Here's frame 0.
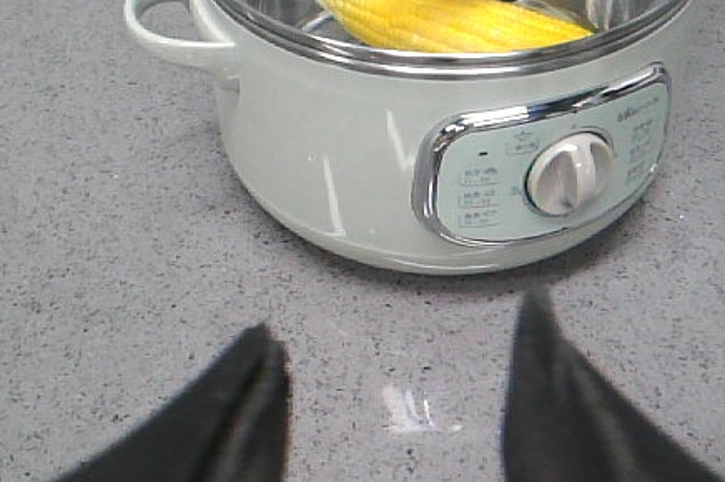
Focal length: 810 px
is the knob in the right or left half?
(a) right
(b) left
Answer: a
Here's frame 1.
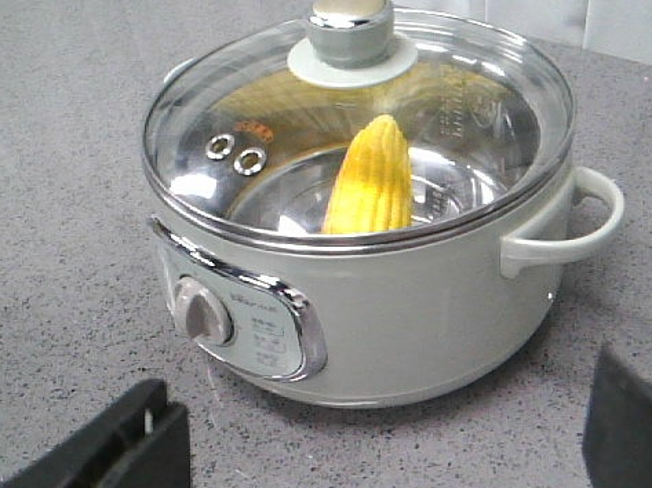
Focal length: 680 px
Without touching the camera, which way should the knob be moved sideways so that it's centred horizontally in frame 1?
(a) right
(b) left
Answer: a
